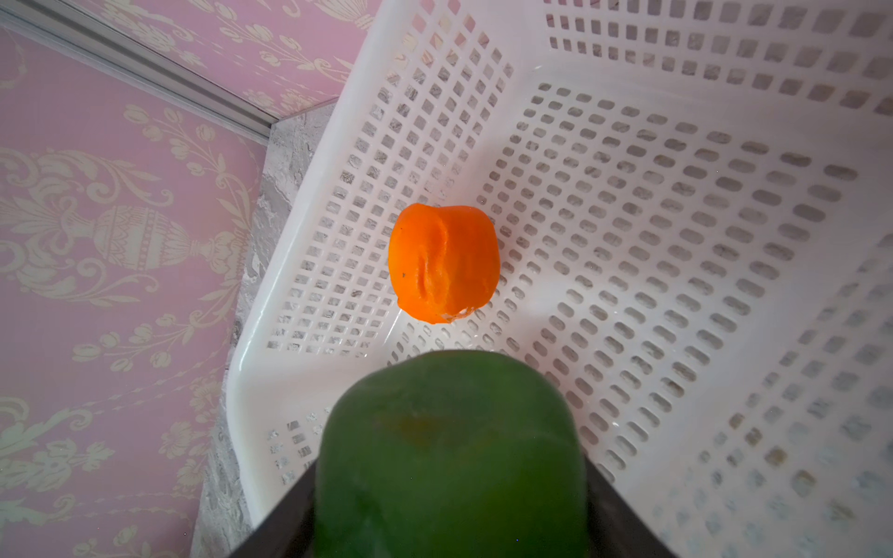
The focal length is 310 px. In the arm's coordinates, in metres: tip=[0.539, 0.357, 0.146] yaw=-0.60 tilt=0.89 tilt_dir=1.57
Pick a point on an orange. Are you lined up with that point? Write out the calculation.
Orange: pixel (444, 249)
Spot straight below the gripper: (560, 403)
Offset right in the image ≈ -0.036 m
Offset up in the image ≈ 0.079 m
Image right, in the arm's axes = (cos(yaw), sin(yaw)) = (cos(-0.60), sin(-0.60)) = (0.825, -0.565)
Image up, in the arm's axes = (-sin(yaw), cos(yaw)) = (0.565, 0.825)
Move = offset right * image right + offset up * image up = -0.036 * (0.825, -0.565) + 0.079 * (0.565, 0.825) = (0.015, 0.086) m
New position = tip + move = (0.539, 0.357) + (0.015, 0.086) = (0.554, 0.443) m
Length of the move = sqrt(0.015^2 + 0.086^2) = 0.087 m
Lined up (within 0.02 m)? 0.087 >= 0.02, so no
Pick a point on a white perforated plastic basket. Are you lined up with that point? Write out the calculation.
White perforated plastic basket: pixel (665, 140)
Spot straight below the gripper: (560, 403)
Offset right in the image ≈ 0.072 m
Offset up in the image ≈ 0.138 m
Image right, in the arm's axes = (cos(yaw), sin(yaw)) = (cos(-0.60), sin(-0.60)) = (0.825, -0.565)
Image up, in the arm's axes = (-sin(yaw), cos(yaw)) = (0.565, 0.825)
Move = offset right * image right + offset up * image up = 0.072 * (0.825, -0.565) + 0.138 * (0.565, 0.825) = (0.137, 0.073) m
New position = tip + move = (0.539, 0.357) + (0.137, 0.073) = (0.676, 0.430) m
Length of the move = sqrt(0.137^2 + 0.073^2) = 0.155 m
Lined up (within 0.02 m)? 0.155 >= 0.02, so no
